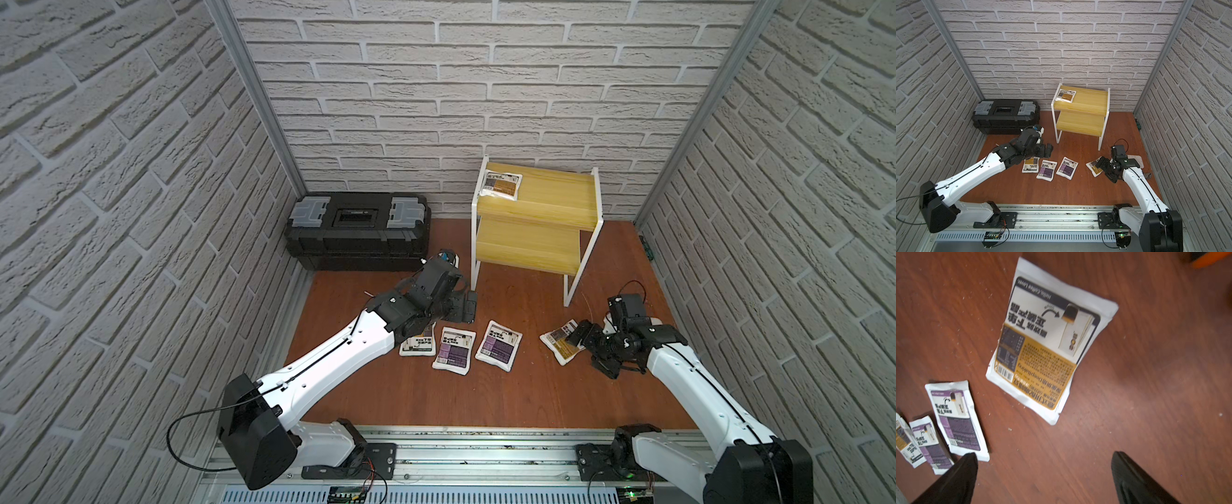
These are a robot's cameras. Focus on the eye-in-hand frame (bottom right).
Operator: Which way and how far, horizontally and vertically, to line the fingers up with the orange-handled pliers at [1219, 252]?
Robot: It needs 8.6 centimeters to the right and 10.4 centimeters up.
Operator: Find the depth of the orange-handled pliers at [1219, 252].
Robot: I'd estimate 7.7 centimeters.
